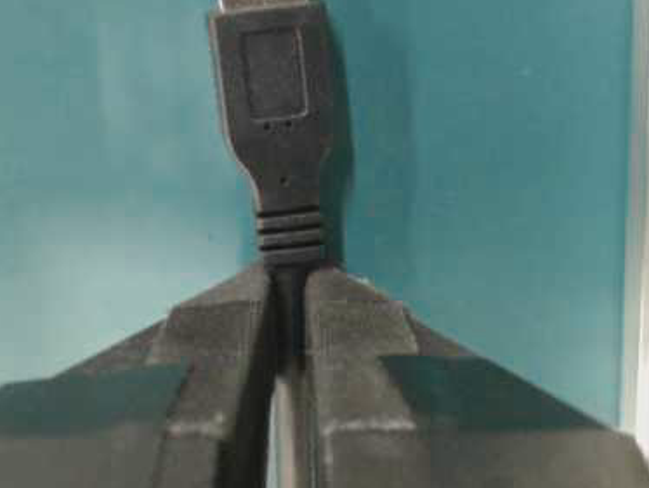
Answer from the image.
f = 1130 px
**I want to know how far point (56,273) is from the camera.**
~0.163 m

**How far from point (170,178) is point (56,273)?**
~0.022 m

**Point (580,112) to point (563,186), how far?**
~0.011 m

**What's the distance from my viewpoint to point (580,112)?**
~0.156 m

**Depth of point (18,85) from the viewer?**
~0.153 m

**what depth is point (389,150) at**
~0.158 m

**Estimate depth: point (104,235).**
~0.161 m

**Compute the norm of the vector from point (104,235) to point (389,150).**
~0.042 m

